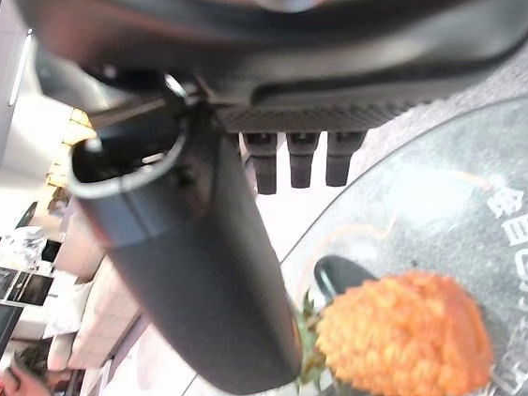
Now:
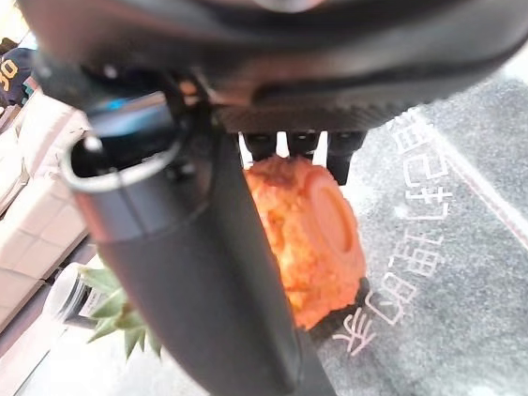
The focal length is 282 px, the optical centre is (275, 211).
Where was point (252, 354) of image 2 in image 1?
on the gripper
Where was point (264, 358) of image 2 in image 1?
on the gripper
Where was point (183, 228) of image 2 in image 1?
on the gripper
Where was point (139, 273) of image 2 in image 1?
on the gripper
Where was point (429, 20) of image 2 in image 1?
on the gripper
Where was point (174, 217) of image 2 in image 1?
on the gripper
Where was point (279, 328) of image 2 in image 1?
on the gripper
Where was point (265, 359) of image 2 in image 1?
on the gripper
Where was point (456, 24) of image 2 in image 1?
on the gripper
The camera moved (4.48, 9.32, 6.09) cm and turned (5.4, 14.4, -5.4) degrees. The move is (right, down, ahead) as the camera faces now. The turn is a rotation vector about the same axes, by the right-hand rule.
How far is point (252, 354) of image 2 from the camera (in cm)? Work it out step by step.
In image 1: it moves with the camera, so can't triangulate
Depth by eye ≈ 6.0 cm
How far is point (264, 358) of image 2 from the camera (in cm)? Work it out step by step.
In image 1: it moves with the camera, so can't triangulate
Depth by eye ≈ 6.2 cm
